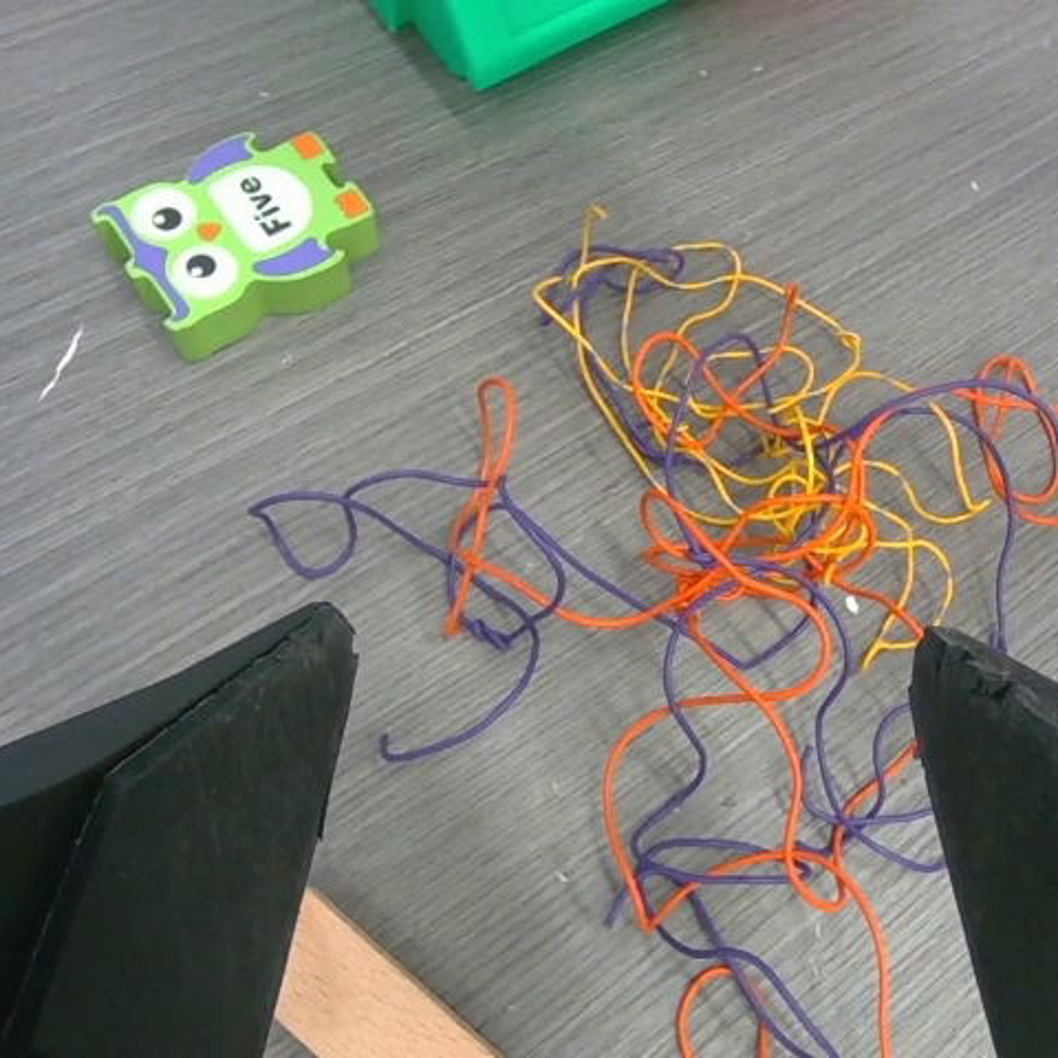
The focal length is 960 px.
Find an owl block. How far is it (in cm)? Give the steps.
Location: (239, 243)
Endpoints: (140, 295), (348, 183)
Apparent size = √((348 - 140)² + (295 - 183)²) = 236 px
Real size ≈ 6.8 cm
Distance = focal length × real size / apparent size = 960 × 6.8 / 236 = 27.7 cm
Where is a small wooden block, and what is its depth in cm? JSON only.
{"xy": [355, 1008], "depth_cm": 21.7}
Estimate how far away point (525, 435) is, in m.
0.29
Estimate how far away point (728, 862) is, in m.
0.25
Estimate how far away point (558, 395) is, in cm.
29.5
